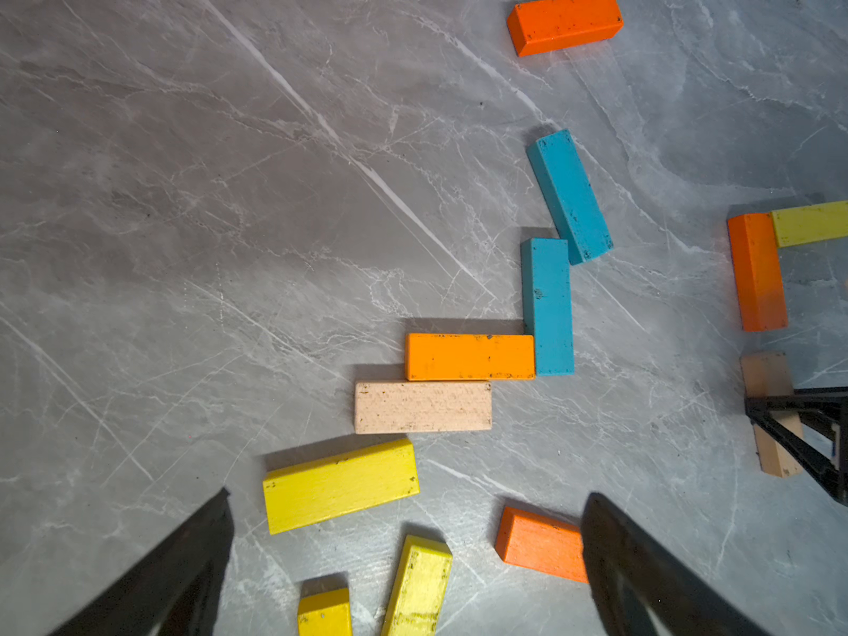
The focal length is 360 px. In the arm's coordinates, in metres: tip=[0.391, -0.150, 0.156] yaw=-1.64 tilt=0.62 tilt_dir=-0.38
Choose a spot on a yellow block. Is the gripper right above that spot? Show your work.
Yellow block: pixel (813, 222)
Spot straight below the gripper: (367, 427)
Error right in the image ≈ 0.372 m
Error up in the image ≈ 0.141 m
Image right, in the arm's axes = (cos(yaw), sin(yaw)) = (cos(-1.64), sin(-1.64)) = (-0.069, -0.998)
Image up, in the arm's axes = (-sin(yaw), cos(yaw)) = (0.998, -0.069)
Move = error right * image right + error up * image up = 0.372 * (-0.069, -0.998) + 0.141 * (0.998, -0.069) = (0.115, -0.381) m
New position = tip + move = (0.391, -0.150) + (0.115, -0.381) = (0.506, -0.531) m
Distance to move = sqrt(0.115^2 + (-0.381)^2) = 0.398 m
Lined up (within 0.02 m)? 0.398 >= 0.02, so no
